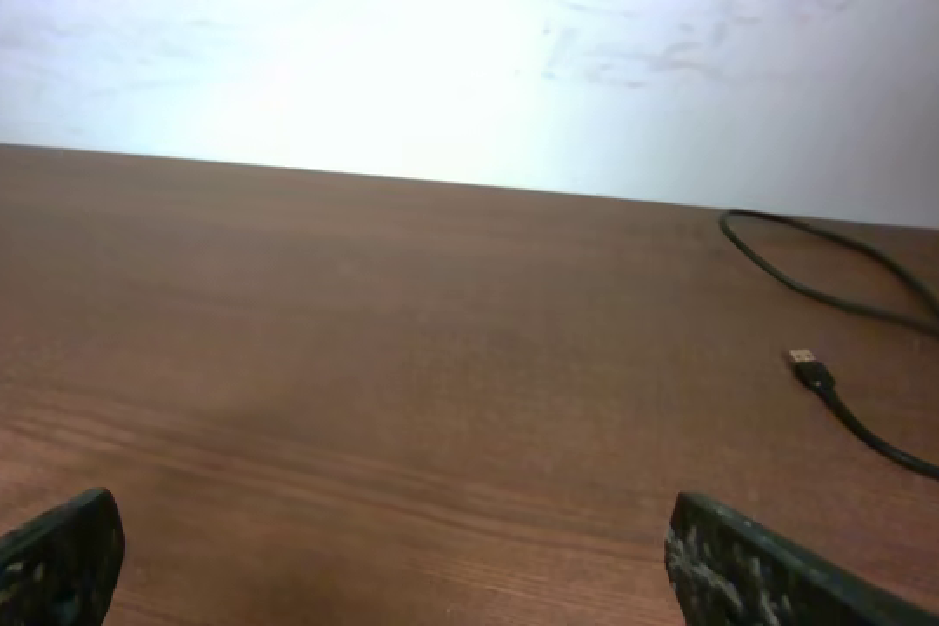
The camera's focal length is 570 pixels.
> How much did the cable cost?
Can't tell from the photo.
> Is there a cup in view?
No, there is no cup in view.
> How far does the metal plug at (802, 364) sit to either side of the jaws in centimeters?
right by 26.3 centimeters
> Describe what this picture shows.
A mostly bare brown wooden surface against a pale wall, with a black cable lying at the right and two dark gripper fingers at the bottom corners.
